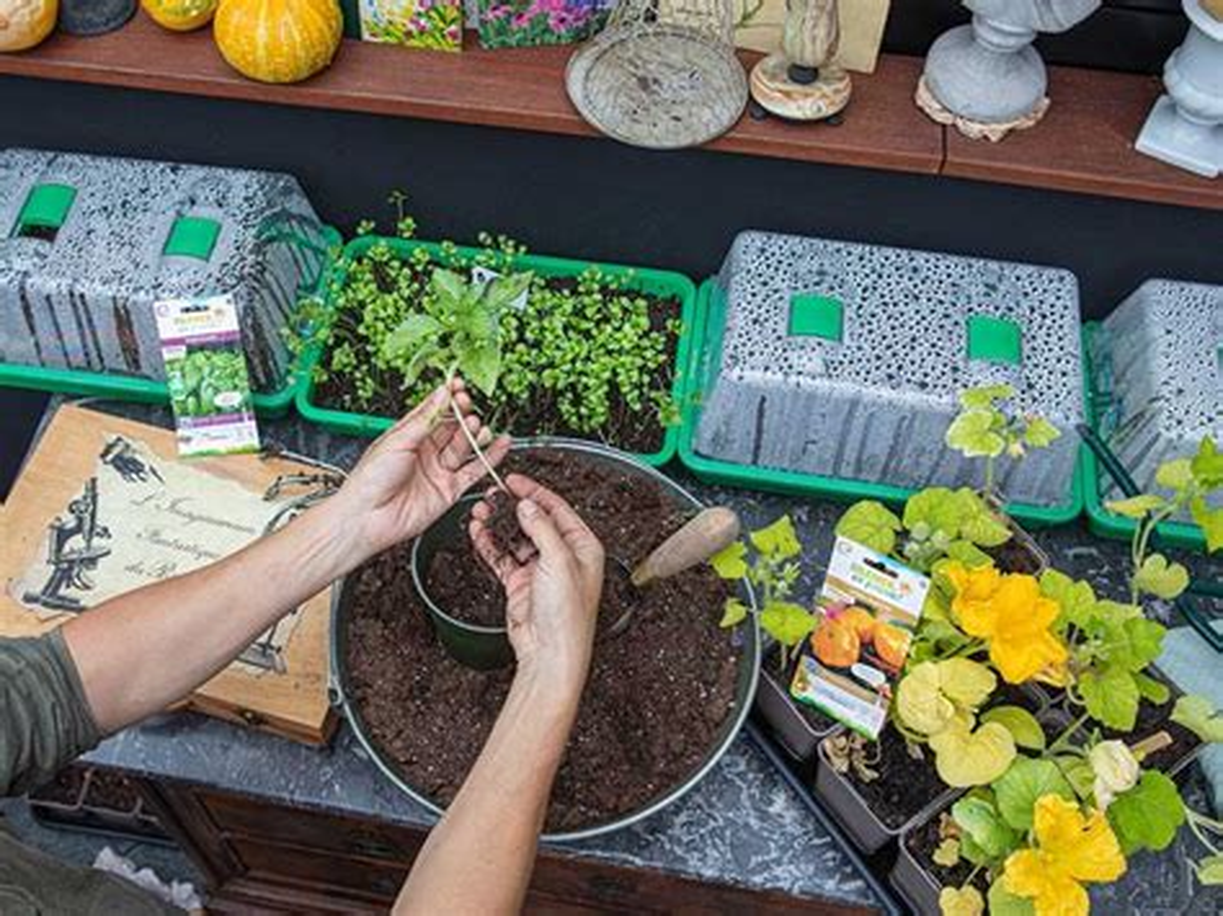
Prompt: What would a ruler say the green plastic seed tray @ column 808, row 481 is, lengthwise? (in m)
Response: 0.38 m.

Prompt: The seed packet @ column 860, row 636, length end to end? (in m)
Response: 0.14 m.

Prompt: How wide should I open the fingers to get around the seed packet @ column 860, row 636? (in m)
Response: 0.07 m.

